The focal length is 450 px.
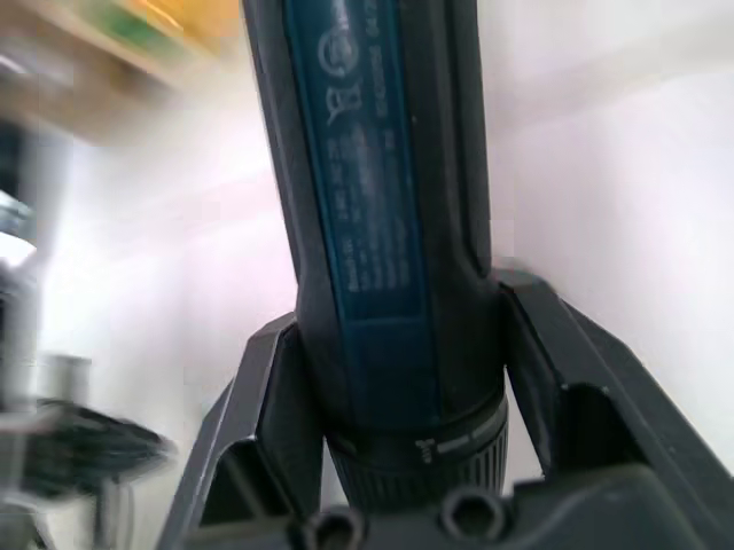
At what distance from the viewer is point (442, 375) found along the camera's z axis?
7.0 cm

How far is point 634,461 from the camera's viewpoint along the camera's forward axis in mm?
57

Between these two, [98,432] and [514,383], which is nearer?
[514,383]

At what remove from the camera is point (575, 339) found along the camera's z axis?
0.06 meters

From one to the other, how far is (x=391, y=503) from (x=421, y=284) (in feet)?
0.14

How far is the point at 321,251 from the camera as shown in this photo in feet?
0.22

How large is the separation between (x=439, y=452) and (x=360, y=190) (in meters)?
0.04

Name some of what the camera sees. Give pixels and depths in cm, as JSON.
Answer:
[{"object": "black barrel", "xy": [380, 230], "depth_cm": 6.3}]

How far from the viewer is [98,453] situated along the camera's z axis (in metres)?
0.23

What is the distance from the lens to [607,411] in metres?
0.06

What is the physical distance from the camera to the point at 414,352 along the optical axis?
68 millimetres

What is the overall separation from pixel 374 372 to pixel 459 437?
0.02 meters

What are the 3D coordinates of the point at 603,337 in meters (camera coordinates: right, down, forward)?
(0.034, 0.009, 0.066)

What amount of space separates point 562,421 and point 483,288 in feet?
0.07

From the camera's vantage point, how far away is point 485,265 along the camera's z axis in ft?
0.23

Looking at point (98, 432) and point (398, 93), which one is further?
point (98, 432)

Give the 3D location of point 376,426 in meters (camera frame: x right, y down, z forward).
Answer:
(0.001, 0.025, 0.075)
